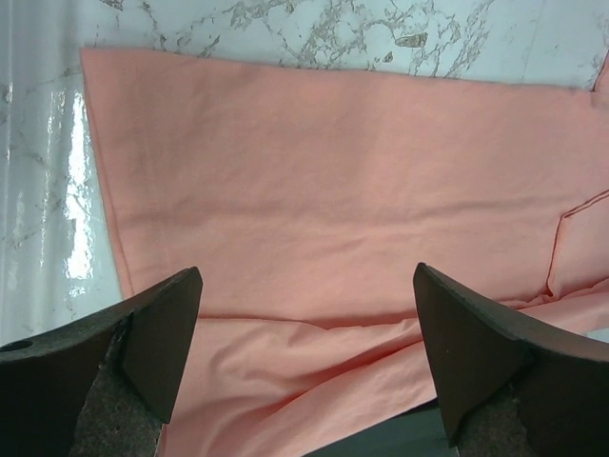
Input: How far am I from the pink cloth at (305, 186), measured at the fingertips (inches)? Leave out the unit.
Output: 4.6
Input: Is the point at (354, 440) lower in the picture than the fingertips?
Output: yes
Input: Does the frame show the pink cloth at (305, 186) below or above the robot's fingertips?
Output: above
